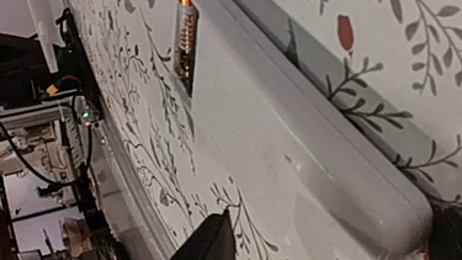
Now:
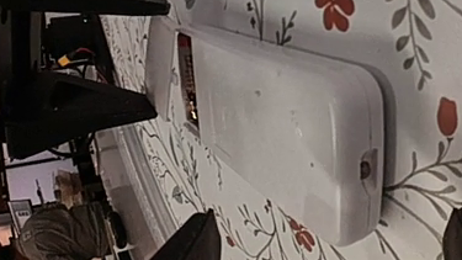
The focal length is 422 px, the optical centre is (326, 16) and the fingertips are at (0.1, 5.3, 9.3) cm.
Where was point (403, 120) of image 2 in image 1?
[313, 47]
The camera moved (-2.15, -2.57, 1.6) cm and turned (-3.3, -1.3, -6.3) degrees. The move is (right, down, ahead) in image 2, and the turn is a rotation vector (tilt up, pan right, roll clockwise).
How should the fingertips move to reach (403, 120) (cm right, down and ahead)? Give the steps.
Match in image 1: (313, 47)
Lens distortion: small
Without the rotation = (313, 47) rotated by (3.3, 1.3, 6.3) degrees = (321, 22)
Disparity in y = 22 − 120 = -98 px
Pixels from centre = 22 − 16 = 6 px
Depth = (focal length × move down − pixels from centre × move ahead) ÷ disparity = (422 × (-2.57) − 6 × 1.6) ÷ (-98) = (-1084.54 − 9.6) ÷ (-98) = -1094.14 ÷ (-98) = 11.2 cm
Right of the camera = (x − centre x) × depth ÷ focal length = (403 − 326) × 11.2 ÷ 422 = 2.0 cm
Down from the camera = (y − centre y) × depth ÷ focal length = (120 − 16) × 11.2 ÷ 422 = 2.8 cm
Offset = (right, down, depth) − fingertips = (2.0, 2.8, 11.2) − (0.1, 5.3, 9.3) = (1.9, -2.5, 1.9) cm
Would the fingertips close on that exact spot? no
